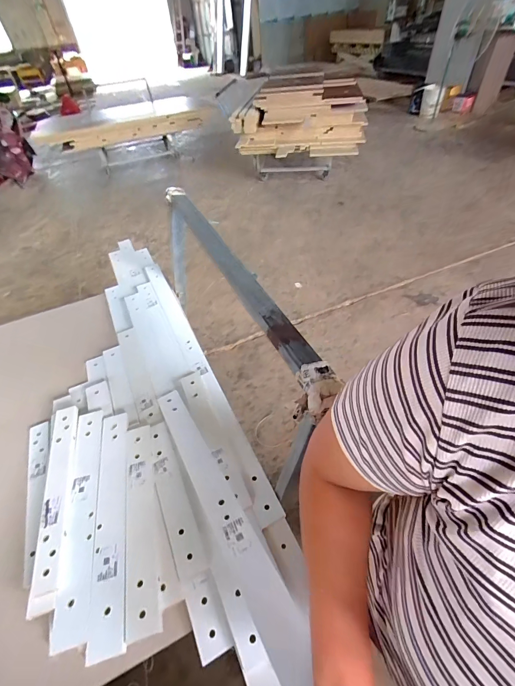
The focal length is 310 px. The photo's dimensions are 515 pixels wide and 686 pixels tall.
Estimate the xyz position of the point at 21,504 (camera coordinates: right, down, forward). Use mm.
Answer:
(-607, 414, 798)

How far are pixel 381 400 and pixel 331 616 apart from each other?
0.246 metres

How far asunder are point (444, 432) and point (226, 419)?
69.7 cm

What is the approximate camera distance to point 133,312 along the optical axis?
1.181m

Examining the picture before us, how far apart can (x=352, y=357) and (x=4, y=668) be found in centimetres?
156.9

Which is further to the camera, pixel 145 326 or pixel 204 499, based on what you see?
pixel 145 326

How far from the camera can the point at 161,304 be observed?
1.202m

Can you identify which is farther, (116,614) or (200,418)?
(200,418)

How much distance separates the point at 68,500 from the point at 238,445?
388 mm

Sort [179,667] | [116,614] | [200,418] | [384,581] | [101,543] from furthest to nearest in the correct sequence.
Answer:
[179,667] > [200,418] > [101,543] > [116,614] > [384,581]

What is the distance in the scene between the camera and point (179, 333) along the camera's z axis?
3.540 ft

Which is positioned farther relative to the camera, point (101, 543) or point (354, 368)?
point (354, 368)

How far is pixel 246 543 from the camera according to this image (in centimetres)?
50.7

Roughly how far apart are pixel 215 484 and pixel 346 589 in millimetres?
411

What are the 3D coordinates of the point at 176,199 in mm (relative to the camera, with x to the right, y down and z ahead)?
(-265, -467, 1013)

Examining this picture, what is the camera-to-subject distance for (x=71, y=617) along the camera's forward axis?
55.1cm

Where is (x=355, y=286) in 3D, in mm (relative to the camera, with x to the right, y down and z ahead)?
(639, -365, 2022)

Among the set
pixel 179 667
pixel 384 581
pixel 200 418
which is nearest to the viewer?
pixel 384 581

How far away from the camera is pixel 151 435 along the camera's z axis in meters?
0.797

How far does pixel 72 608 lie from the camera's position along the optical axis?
558 mm

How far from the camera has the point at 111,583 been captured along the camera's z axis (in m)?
0.580

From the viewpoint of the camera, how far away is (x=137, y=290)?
50.11 inches

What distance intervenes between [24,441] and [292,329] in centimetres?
82.6
